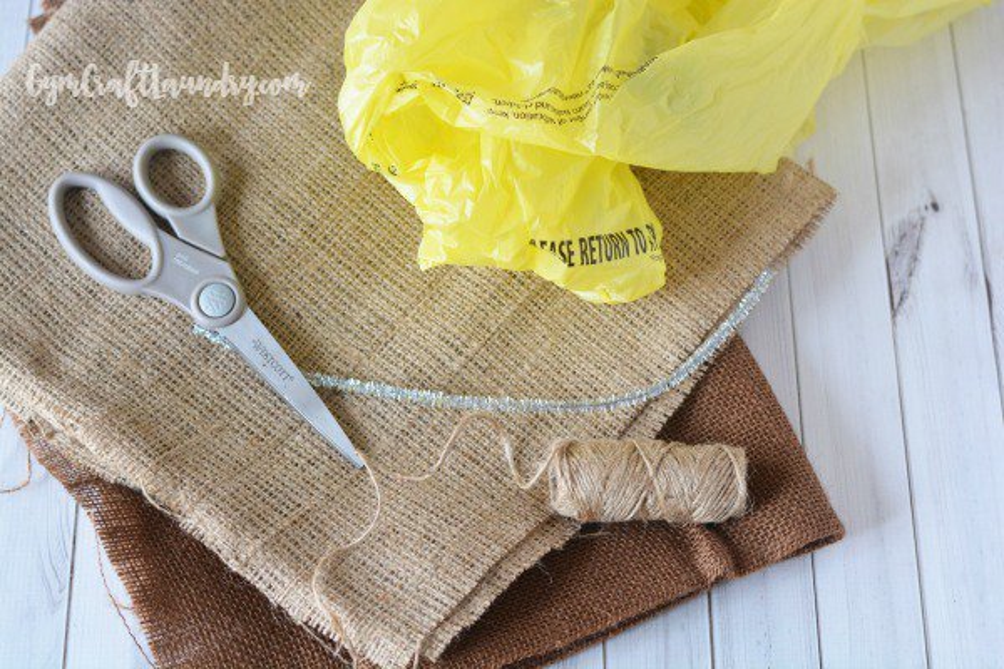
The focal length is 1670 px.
Q: What does the twine spool at (646, 482) measure across? Round it.
A: ~4 cm.
Q: How long is the scissors, as best you can tell? Round it.
A: ~21 cm.
Q: Okay, and how long is the metal scissor blade at (286, 380)? Round it.
A: ~10 cm.
Q: Along its longest axis, how long is the twine spool at (646, 482)? Round it.
A: ~10 cm.
